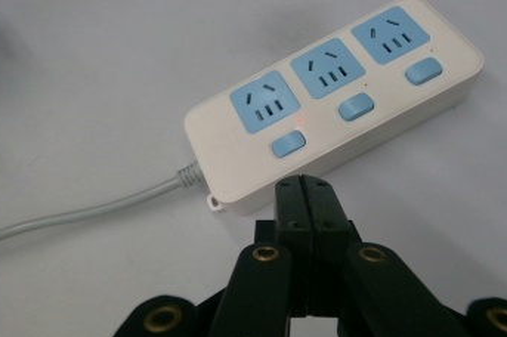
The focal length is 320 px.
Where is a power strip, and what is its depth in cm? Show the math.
Pixel: (390, 70)
Opposite edges: (203, 170), (459, 34)
Size in the image = sqrt((459 - 203)^2 + (170 - 34)^2) = 290 px
Physical size ≈ 16.3 cm
Distance = focal length * physical size / size in the image = 320 * 16.3 / 290 = 18.0 cm
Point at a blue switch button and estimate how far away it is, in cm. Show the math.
Pixel: (424, 70)
Opposite edges: (408, 78), (437, 64)
Size in the image = sqrt((437 - 408)^2 + (78 - 64)^2) = 32 px
Physical size ≈ 1.7 cm
Distance = focal length * physical size / size in the image = 320 * 1.7 / 32 = 17.0 cm
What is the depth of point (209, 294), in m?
0.184
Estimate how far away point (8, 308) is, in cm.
21.0
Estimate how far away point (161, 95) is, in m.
0.248
